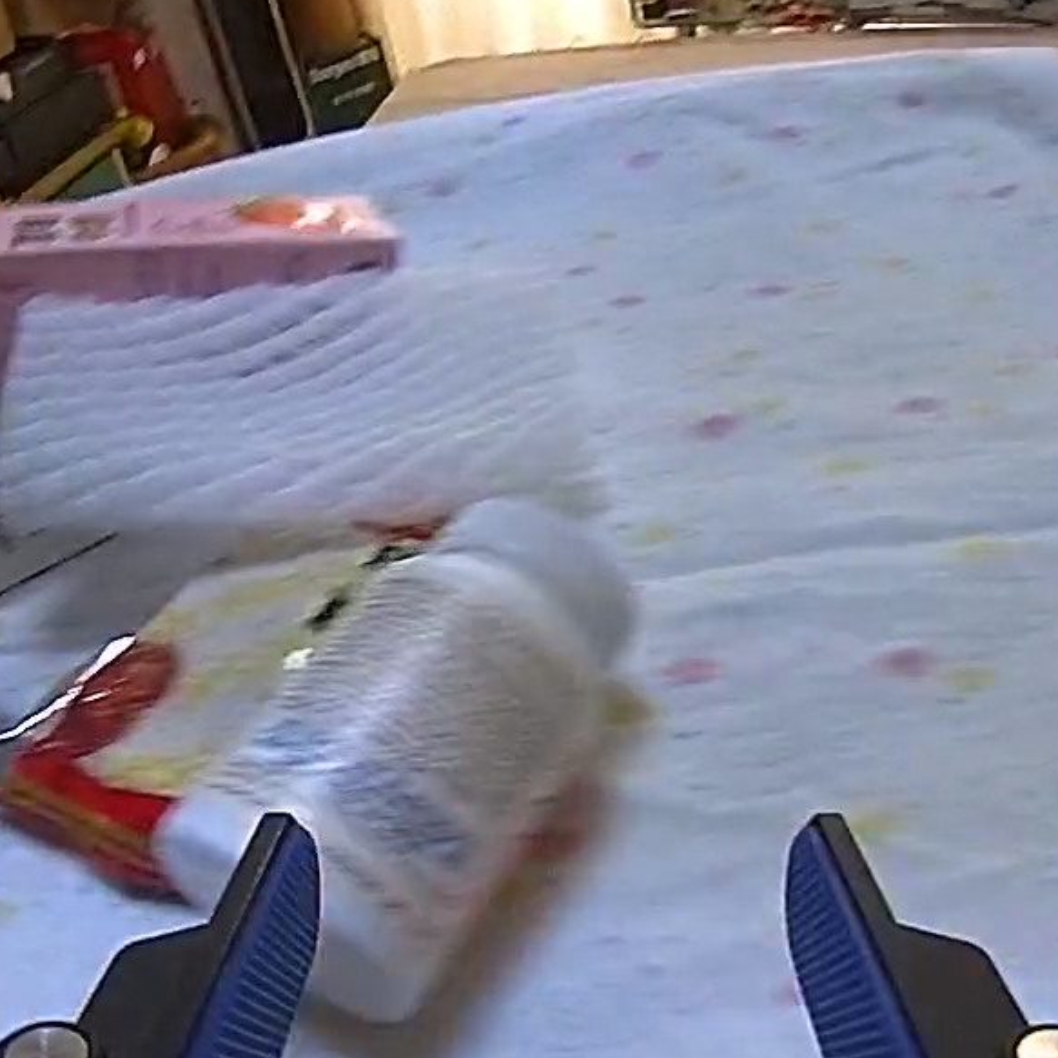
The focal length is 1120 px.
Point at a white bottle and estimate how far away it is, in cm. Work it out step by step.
Position in the image: (452, 701)
Edge pixels: (305, 654), (533, 822)
Apparent size = √((533 - 305)² + (822 - 654)²) = 283 px
Actual size ≈ 4.4 cm
Depth = focal length × actual size / apparent size = 1120 × 4.4 / 283 = 17.4 cm
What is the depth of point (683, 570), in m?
0.234
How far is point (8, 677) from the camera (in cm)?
25.2
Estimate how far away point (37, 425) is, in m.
0.240
